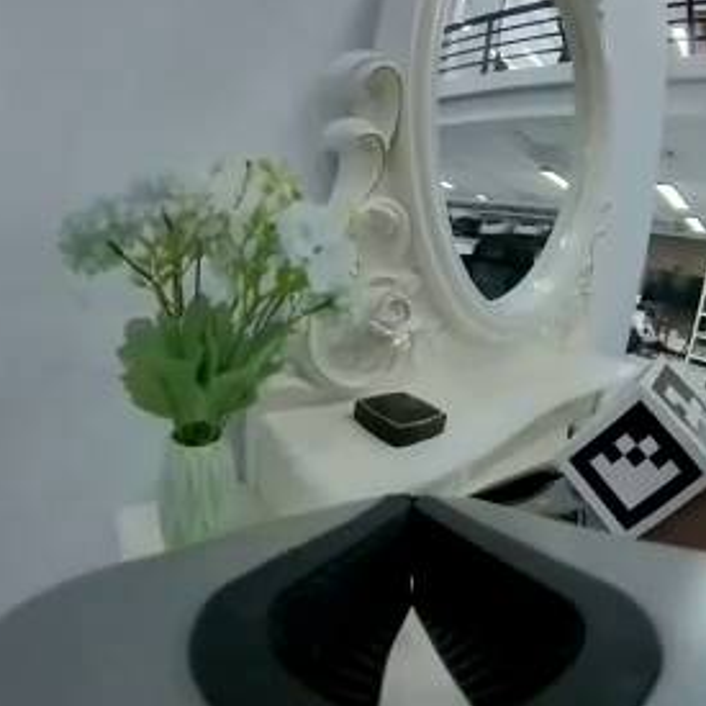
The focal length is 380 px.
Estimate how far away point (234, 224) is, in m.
0.180
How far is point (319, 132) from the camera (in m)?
0.358
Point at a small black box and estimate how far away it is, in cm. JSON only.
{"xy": [396, 419], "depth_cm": 33.0}
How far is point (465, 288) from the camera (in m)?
0.476
